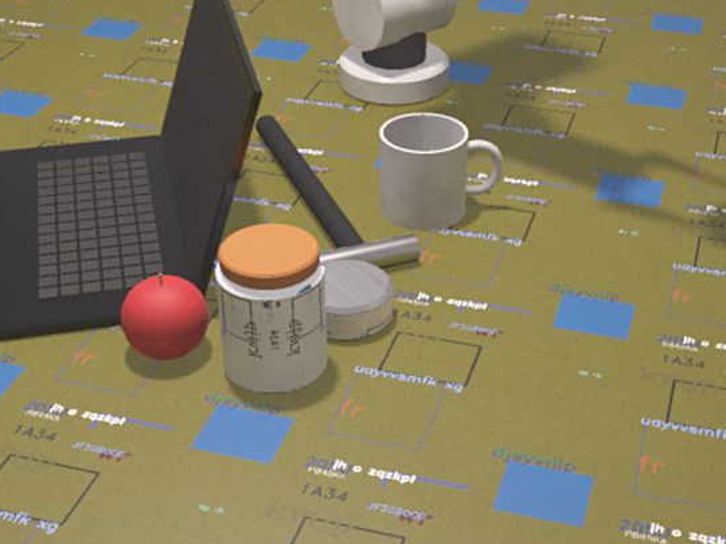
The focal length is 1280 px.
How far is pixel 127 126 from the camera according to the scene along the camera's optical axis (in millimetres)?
1469

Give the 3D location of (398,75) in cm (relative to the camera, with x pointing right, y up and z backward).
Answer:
(4.2, 22.9, -149.7)

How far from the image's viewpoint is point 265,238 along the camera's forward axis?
103.6cm

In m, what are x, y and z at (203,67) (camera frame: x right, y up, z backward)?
(-0.154, 0.198, -1.249)

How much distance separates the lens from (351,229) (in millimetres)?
1227

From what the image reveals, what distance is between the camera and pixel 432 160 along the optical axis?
1228mm

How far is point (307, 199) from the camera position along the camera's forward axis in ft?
4.24

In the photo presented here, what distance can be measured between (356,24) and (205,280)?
48.1 centimetres

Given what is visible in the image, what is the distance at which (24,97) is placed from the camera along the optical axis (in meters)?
1.54

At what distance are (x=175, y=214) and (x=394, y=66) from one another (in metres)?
0.37

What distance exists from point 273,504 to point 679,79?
870 millimetres

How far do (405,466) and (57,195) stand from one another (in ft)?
1.73

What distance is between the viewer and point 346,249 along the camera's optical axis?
1193 millimetres

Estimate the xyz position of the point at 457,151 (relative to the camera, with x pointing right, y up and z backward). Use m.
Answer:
(0.092, 0.117, -1.237)

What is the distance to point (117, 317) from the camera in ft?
3.71

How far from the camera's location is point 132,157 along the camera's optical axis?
137.7cm

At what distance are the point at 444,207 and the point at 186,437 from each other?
384mm
